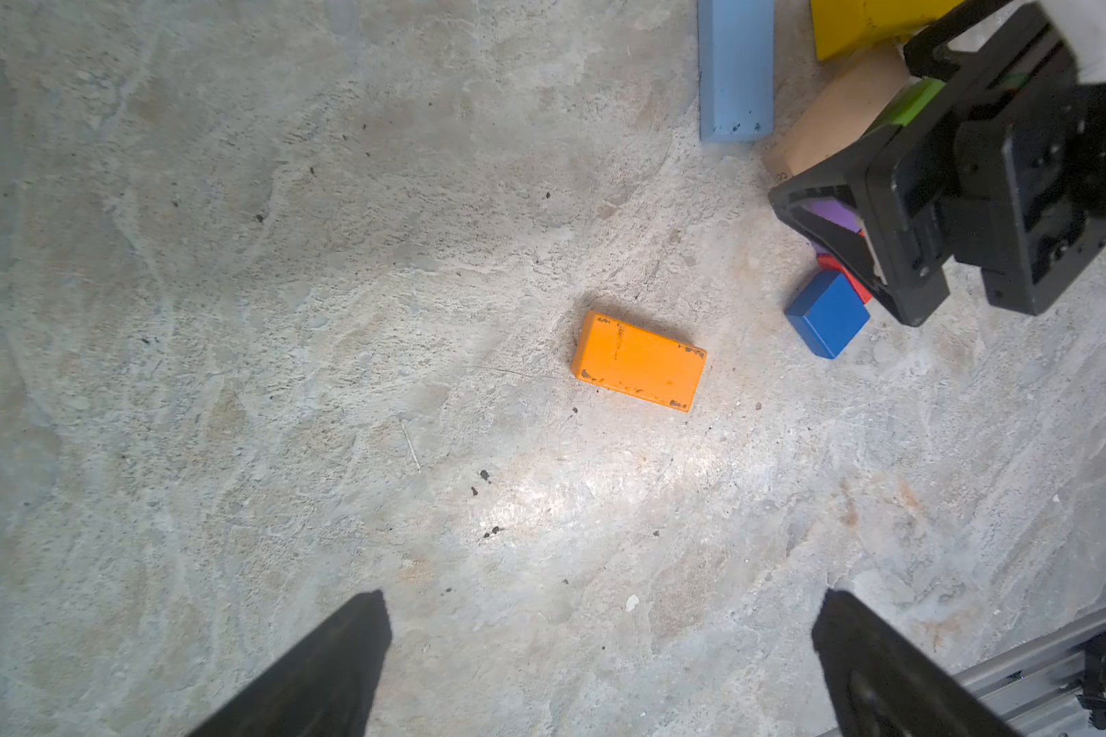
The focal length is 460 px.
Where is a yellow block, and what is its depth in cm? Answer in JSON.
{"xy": [628, 360], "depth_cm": 20.5}
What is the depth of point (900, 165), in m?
0.13
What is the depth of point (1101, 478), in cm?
32.4
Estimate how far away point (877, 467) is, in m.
0.27
